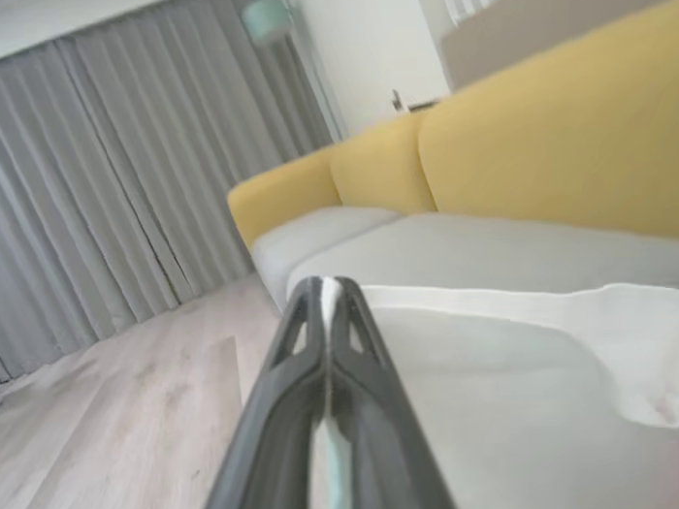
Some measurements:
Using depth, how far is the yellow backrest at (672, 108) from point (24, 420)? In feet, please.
9.0 feet
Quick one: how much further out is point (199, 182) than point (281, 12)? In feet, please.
1.7 feet
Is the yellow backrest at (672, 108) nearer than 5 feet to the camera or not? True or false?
true
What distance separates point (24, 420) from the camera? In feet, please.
7.3 feet
